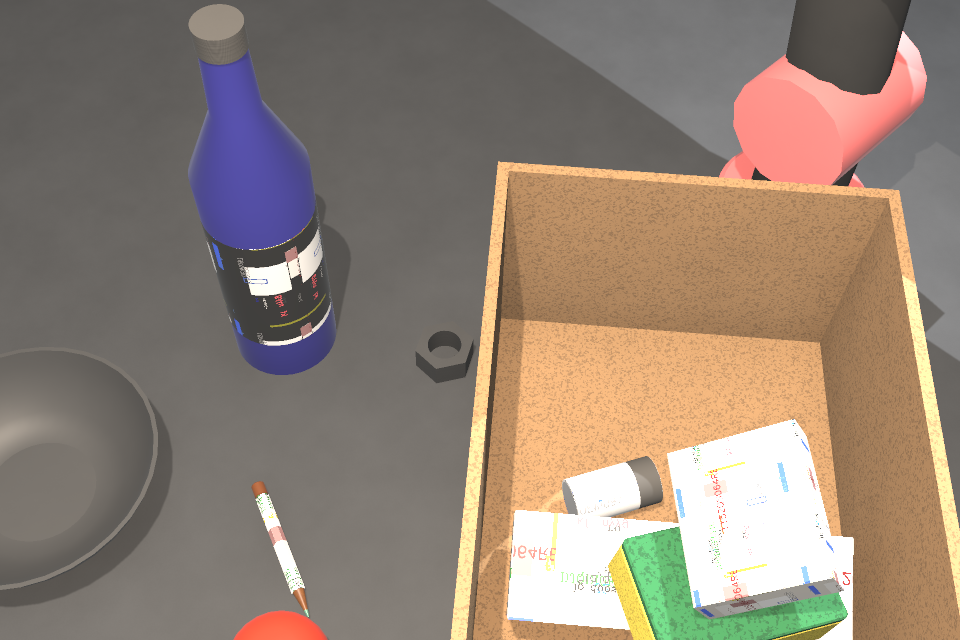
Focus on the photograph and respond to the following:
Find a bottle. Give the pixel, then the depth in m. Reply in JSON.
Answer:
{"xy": [257, 208], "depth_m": 0.679}

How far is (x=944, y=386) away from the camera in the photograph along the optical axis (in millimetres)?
835

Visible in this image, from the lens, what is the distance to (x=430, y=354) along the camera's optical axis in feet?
2.690

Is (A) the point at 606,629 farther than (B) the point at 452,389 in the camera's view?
No

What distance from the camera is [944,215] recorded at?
3.056 feet

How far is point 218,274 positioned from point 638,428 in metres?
0.316

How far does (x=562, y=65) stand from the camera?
3.377 ft

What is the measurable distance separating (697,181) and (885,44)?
0.518ft

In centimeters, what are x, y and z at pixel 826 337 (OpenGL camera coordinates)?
(26.0, -1.3, -83.5)

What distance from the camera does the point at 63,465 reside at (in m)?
0.781

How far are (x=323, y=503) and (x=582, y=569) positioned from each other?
0.200m

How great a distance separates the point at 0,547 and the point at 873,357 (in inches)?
23.25

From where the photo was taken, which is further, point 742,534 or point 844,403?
point 844,403

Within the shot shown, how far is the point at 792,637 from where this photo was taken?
2.057 feet

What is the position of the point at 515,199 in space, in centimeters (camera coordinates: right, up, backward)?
(2.4, 8.1, -74.6)

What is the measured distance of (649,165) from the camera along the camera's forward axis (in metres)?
0.959

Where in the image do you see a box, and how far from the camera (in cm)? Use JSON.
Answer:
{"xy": [753, 521], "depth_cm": 59.5}

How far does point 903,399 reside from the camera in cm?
66.0

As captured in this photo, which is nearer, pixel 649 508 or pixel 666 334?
pixel 649 508
